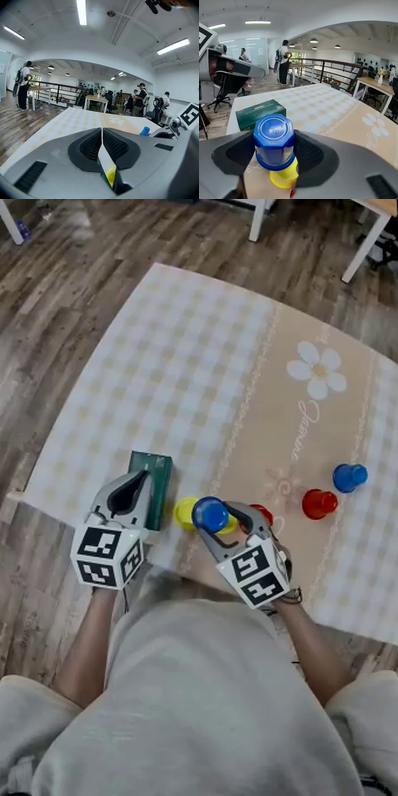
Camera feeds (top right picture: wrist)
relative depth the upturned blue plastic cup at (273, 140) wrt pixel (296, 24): -8.2 ft.
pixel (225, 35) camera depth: 5.8 ft.
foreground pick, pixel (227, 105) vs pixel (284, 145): Pixel (284, 145).
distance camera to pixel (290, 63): 8.3 ft.
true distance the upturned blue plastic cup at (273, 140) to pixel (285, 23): 16.6 ft.
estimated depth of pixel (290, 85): 8.8 ft.
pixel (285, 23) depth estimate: 9.9 ft.
